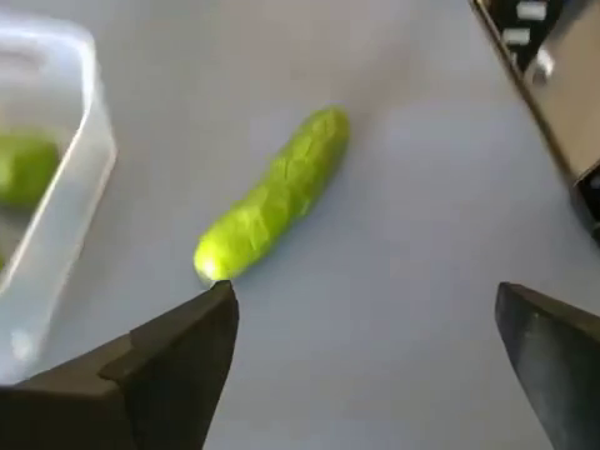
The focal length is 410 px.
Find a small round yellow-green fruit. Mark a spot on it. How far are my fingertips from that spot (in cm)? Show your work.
Where the fingertips would meet: pixel (371, 300), depth ≈ 11.0 cm
Small round yellow-green fruit: pixel (11, 160), depth ≈ 23.4 cm
Forward = object depth - fingertip depth = 23.4 - 11.0 = 12.4 cm
Right of the fingertips ≈ -19.8 cm
Down from the fingertips ≈ -5.9 cm
Distance = sqrt(forward^2 + right^2 + down^2) = sqrt(12.4^2 + (-19.8)^2 + (-5.9)^2) = 24.1 cm
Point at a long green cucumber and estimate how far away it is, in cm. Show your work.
Pixel: (243, 235)
Opposite edges: (259, 183), (298, 218)
Apparent span = sqrt((298 - 259)^2 + (218 - 183)^2) = 52 px
Actual span ≈ 3.3 cm
Distance = focal length * actual span / apparent span = 410 * 3.3 / 52 = 26.0 cm
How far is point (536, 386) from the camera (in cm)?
8.9
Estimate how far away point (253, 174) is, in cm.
30.7
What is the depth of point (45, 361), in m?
0.221
